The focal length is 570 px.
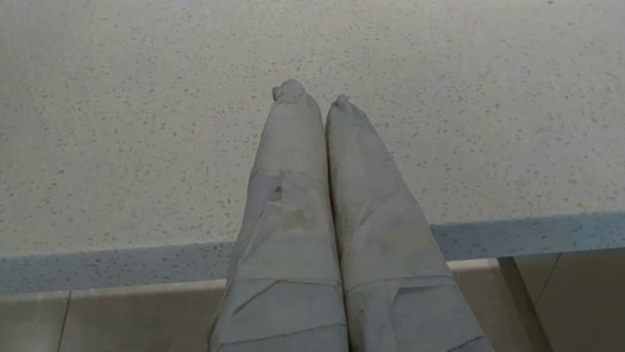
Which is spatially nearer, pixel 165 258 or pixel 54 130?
pixel 165 258

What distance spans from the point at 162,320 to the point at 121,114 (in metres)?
1.025

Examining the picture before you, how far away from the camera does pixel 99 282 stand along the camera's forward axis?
1.088ft

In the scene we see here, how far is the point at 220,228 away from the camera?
326 millimetres

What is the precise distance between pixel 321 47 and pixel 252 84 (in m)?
0.069

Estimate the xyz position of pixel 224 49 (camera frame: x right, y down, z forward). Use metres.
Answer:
(-0.071, -0.101, 0.448)

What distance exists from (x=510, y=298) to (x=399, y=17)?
1031 millimetres

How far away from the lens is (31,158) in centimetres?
36.5

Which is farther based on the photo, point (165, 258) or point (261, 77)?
point (261, 77)

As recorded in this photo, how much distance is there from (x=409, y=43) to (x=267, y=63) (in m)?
0.113

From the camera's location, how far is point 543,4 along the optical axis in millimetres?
489

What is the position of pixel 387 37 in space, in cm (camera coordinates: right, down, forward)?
(5.7, -11.0, 45.6)

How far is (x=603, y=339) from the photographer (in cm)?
94.6

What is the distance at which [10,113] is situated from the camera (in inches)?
15.60

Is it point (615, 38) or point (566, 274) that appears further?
point (566, 274)

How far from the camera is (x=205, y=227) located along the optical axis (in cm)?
32.7

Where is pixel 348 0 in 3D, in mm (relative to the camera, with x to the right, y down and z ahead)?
(29, -153, 497)

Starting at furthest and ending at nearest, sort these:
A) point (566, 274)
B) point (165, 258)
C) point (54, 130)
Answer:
point (566, 274)
point (54, 130)
point (165, 258)

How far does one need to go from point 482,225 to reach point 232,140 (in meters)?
0.165

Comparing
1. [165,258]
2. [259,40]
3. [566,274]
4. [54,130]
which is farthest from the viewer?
[566,274]

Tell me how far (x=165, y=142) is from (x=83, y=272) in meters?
0.099

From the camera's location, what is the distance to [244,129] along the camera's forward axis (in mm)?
385

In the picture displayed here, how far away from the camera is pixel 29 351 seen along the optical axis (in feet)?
4.083
